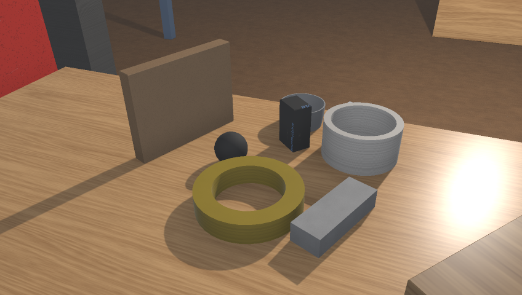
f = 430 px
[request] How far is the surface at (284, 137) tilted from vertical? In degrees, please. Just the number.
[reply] 0
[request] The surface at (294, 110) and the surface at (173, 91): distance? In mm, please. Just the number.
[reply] 145
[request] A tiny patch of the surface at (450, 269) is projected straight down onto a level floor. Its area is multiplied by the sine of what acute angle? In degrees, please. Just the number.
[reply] 90
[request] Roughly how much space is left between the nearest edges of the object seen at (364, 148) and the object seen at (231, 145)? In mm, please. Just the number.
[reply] 91
